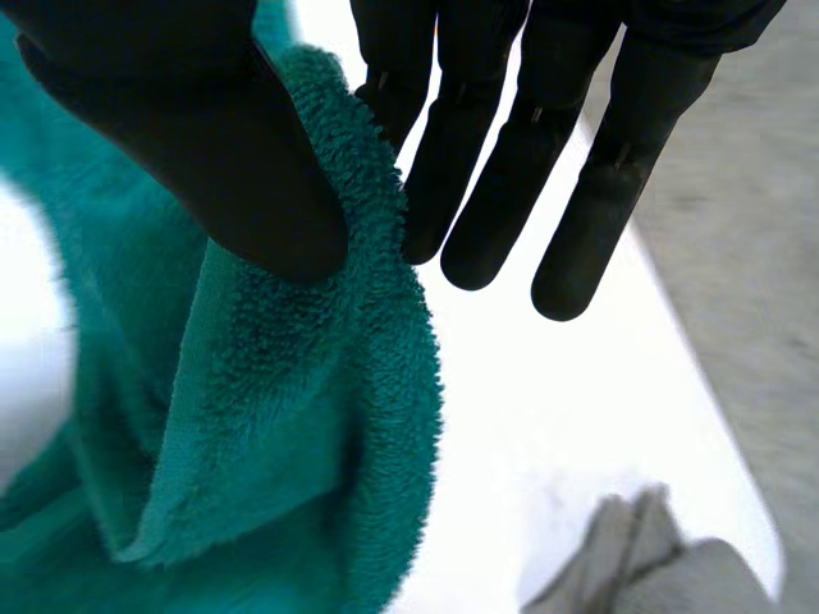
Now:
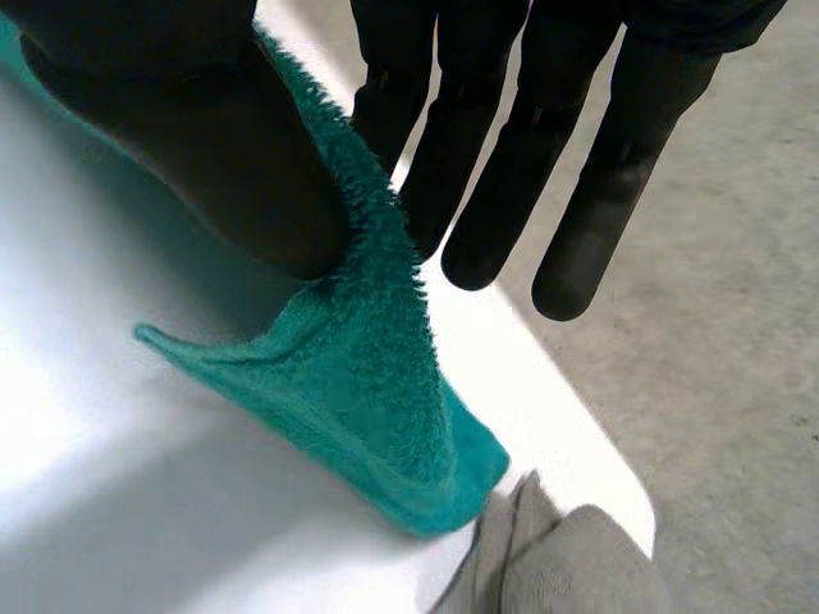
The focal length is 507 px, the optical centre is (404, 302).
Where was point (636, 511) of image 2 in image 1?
[762, 554]
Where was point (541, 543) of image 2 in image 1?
[664, 569]
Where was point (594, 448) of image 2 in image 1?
[726, 473]
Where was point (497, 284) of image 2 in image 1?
[653, 270]
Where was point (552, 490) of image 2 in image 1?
[677, 510]
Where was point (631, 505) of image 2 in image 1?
[757, 546]
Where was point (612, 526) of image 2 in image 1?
[747, 573]
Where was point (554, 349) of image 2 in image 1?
[703, 354]
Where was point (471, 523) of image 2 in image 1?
[585, 523]
